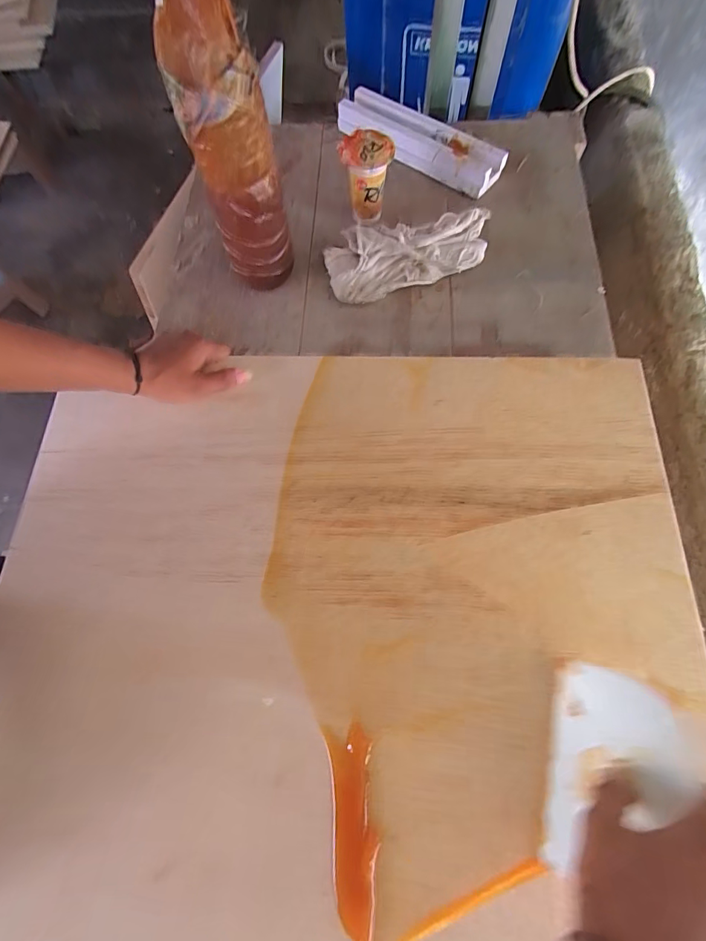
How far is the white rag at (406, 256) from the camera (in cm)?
55.3
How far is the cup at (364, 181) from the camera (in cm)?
58.0
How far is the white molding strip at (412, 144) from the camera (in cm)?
64.1
